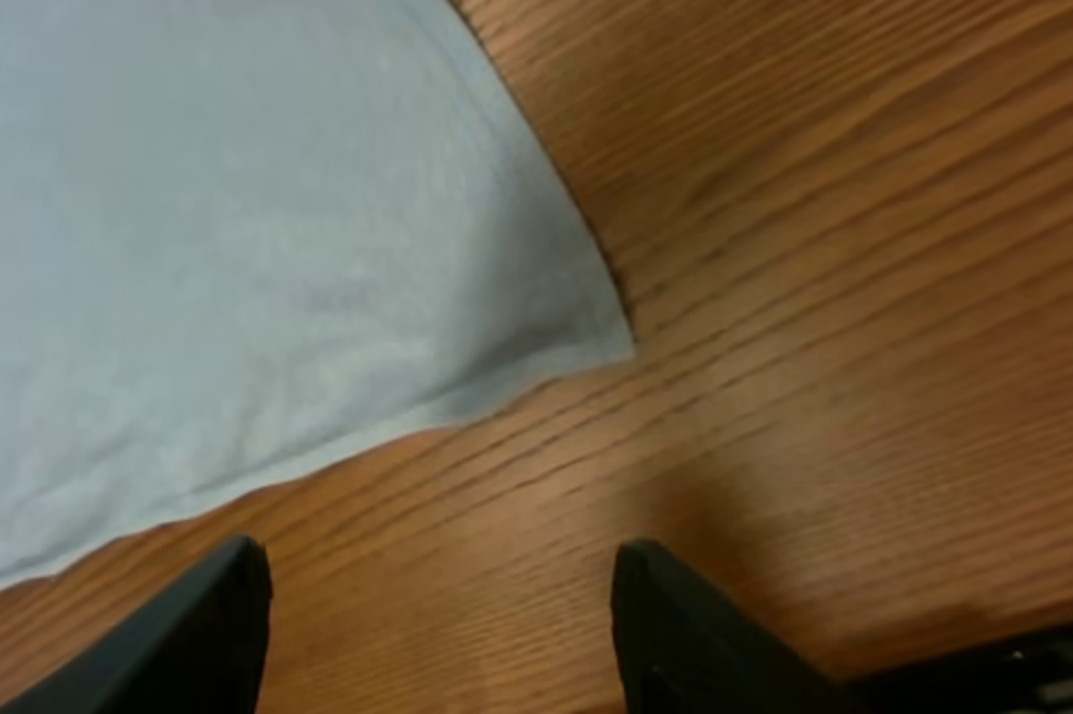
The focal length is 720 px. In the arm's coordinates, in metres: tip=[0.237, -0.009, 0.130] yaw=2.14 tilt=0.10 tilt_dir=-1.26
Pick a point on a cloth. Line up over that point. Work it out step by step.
Cloth: at (167, 248)
Spot straight below the gripper: (486, 253)
Offset right in the picture ~ -0.104 m
Offset up in the picture ~ -0.003 m
Picture right, in the arm's axes = (cos(yaw), sin(yaw)) = (cos(2.14), sin(2.14)) = (-0.539, 0.842)
Picture up, in the arm's axes = (-sin(yaw), cos(yaw)) = (-0.842, -0.539)
Move = offset right * picture right + offset up * picture up = -0.104 * (-0.539, 0.842) + (-0.003) * (-0.842, -0.539) = (0.059, -0.086) m
Goal = tip + move = (0.237, -0.009) + (0.059, -0.086) = (0.296, -0.095) m
Length of the move = sqrt(0.059**2 + (-0.086)**2) = 0.104 m
Already lined up (within 0.02 m)? 0.104 >= 0.02, so no
